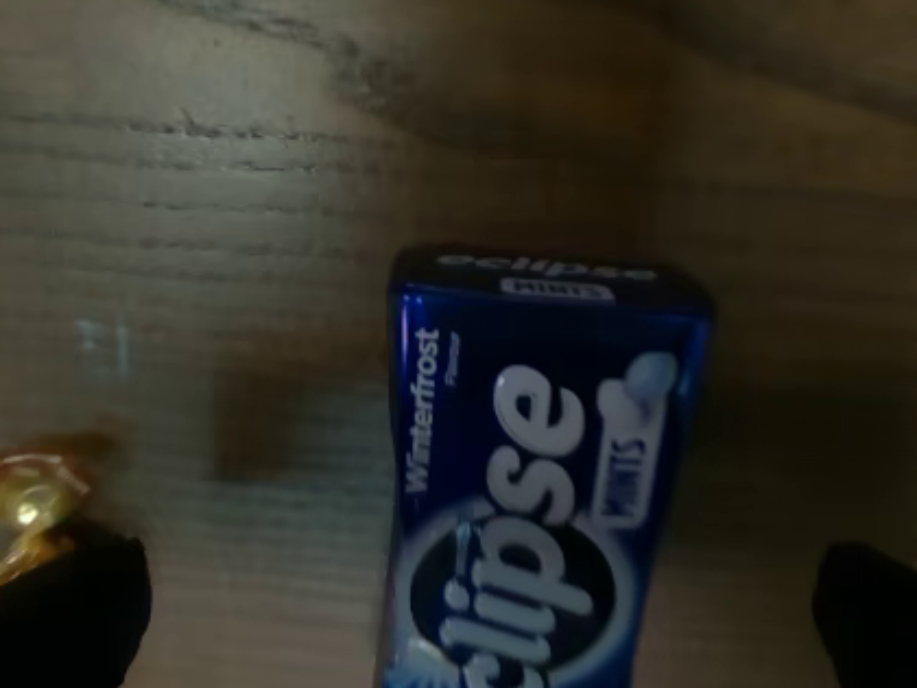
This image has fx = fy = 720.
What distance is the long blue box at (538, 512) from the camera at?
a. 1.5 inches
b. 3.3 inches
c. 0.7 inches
b
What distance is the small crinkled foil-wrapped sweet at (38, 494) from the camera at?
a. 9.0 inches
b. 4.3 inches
b
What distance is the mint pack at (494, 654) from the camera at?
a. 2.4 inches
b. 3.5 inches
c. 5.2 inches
b
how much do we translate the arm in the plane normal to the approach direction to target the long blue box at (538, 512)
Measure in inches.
Right 0.2 inches, up 0.6 inches
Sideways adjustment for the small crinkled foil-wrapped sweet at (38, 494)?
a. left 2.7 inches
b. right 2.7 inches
a
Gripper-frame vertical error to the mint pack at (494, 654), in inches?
Down 0.2 inches
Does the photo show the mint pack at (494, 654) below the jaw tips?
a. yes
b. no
a
